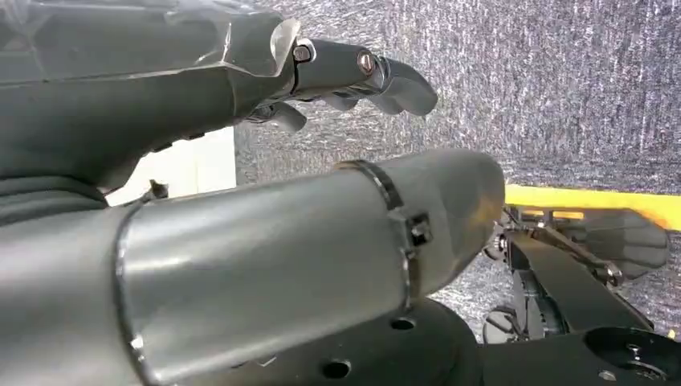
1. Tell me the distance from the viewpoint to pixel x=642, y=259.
17.6 in
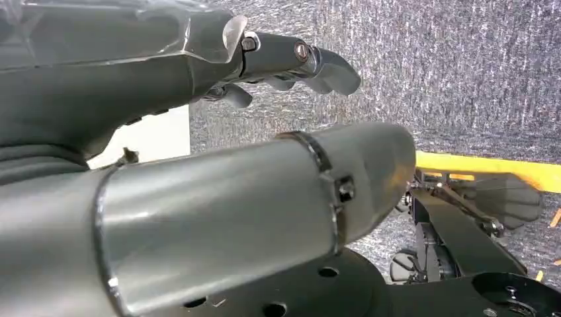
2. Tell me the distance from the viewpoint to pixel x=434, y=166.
21.1 in
